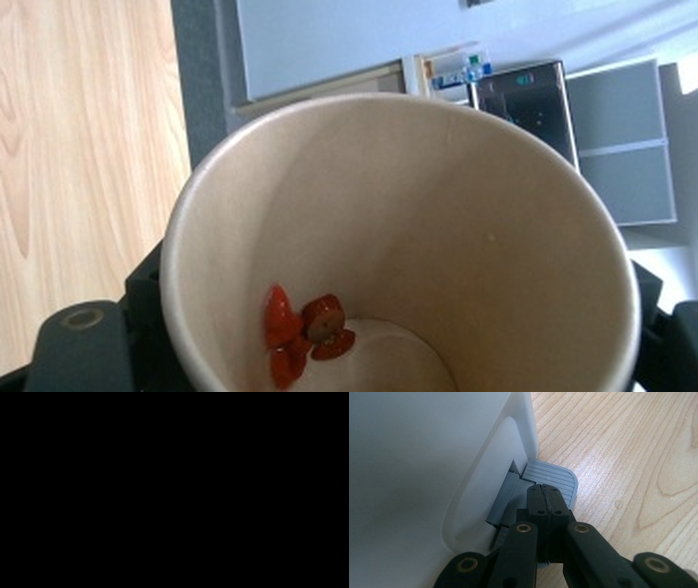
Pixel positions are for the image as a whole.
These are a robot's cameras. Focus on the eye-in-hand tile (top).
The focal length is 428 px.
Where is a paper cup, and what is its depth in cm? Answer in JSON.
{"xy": [400, 269], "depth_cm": 13.4}
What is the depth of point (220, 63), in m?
1.610
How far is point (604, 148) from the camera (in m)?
1.844
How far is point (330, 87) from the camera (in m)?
1.519
